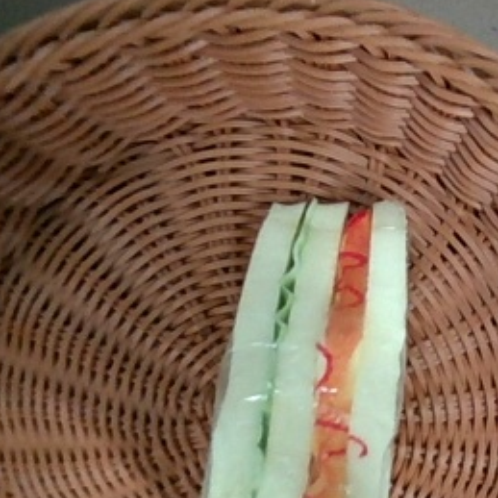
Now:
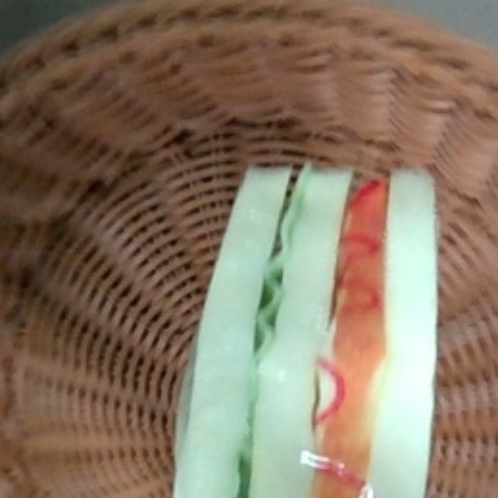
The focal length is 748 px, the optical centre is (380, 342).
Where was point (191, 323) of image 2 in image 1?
[183, 321]
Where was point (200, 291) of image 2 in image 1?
[196, 287]
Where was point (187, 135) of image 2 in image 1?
[194, 126]
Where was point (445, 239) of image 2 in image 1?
[447, 248]
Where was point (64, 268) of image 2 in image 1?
[49, 256]
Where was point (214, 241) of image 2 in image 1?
[215, 238]
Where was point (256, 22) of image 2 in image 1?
[287, 14]
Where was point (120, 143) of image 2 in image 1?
[124, 128]
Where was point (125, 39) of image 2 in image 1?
[149, 19]
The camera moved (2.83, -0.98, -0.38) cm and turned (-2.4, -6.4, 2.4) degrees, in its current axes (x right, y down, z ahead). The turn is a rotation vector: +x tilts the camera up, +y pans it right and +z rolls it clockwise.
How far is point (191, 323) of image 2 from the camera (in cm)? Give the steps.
Match in image 1: (183, 321)
Lens distortion: small
With the camera's turn undone = (183, 321) rotated by (2.4, 6.4, -2.4) degrees = (269, 297)
Parallax in x = 269 - 191 = 78 px
Pixels from centre = 269 - 380 = -111 px
Depth = (focal length * move right - pixels from centre * move ahead) / parallax = (748 * 2.83 - (-111) * (-0.38)) / 78 = (2116.84 - 42.18) / 78 = 2074.66 / 78 = 26.6 cm
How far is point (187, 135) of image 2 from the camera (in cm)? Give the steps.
Match in image 1: (194, 126)
Lens distortion: small
With the camera's turn undone = (194, 126) rotated by (2.4, 6.4, -2.4) degrees = (270, 103)
Parallax in x = 270 - 187 = 83 px
Pixels from centre = 270 - 380 = -110 px
Depth = (focal length * move right - pixels from centre * move ahead) / parallax = (748 * 2.83 - (-110) * (-0.38)) / 83 = (2116.84 - 41.8) / 83 = 2075.04 / 83 = 25.0 cm
